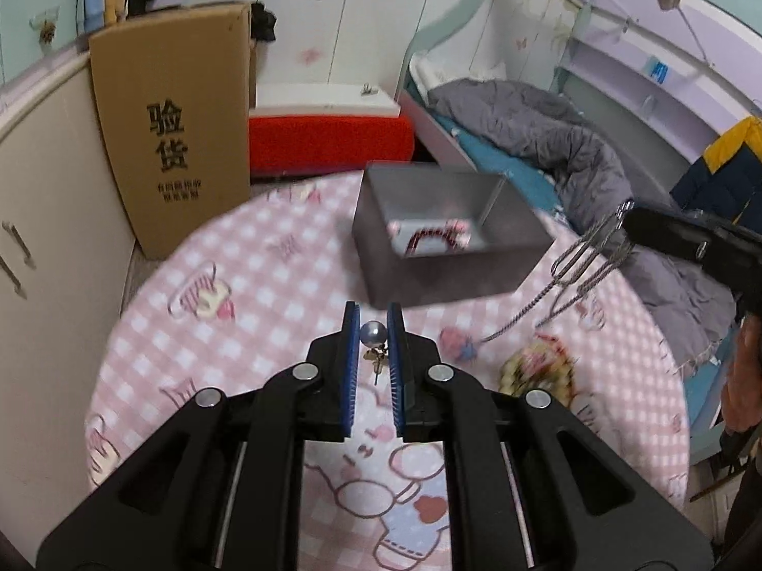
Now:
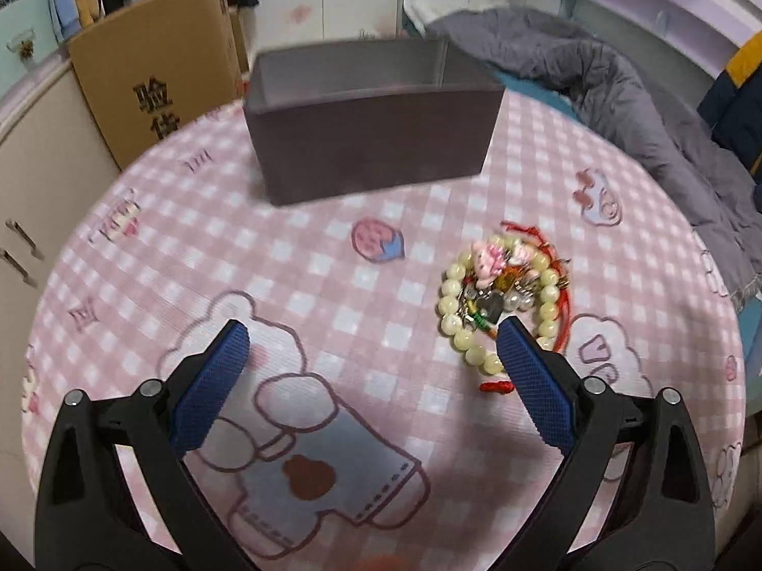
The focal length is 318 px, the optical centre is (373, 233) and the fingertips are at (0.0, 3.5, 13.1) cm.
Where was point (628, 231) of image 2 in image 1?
[609, 332]
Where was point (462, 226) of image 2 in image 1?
[508, 334]
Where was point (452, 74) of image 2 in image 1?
[501, 208]
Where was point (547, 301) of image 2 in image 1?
[561, 386]
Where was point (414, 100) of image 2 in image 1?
[498, 253]
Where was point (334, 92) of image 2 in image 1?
[422, 221]
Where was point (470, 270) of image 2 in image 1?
[517, 368]
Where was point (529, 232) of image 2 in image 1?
[552, 340]
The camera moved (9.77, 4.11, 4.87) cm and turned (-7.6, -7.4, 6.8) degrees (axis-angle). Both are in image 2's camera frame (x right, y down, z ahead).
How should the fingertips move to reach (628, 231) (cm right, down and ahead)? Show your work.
In image 1: (609, 332)
Lens distortion: too large to triangulate
Depth by eye: about 18.1 cm
Right of the camera: about 19.1 cm
Down from the camera: about -0.2 cm
Offset = (right, down, depth) - fingertips = (19.1, -0.2, 18.1) - (0.0, 3.5, 13.1) = (19.1, -3.7, 5.0) cm
Would closing now pinch that exact spot? no
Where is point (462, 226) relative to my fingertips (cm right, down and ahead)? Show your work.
In image 1: (508, 334)
Lens distortion: too large to triangulate
Depth by eye: about 18.0 cm
Right of the camera: about 5.2 cm
Down from the camera: about -0.4 cm
Offset = (right, down, depth) - fingertips = (5.2, -0.4, 18.0) - (0.0, 3.5, 13.1) = (5.2, -3.9, 4.9) cm
Would closing now pinch that exact spot? no
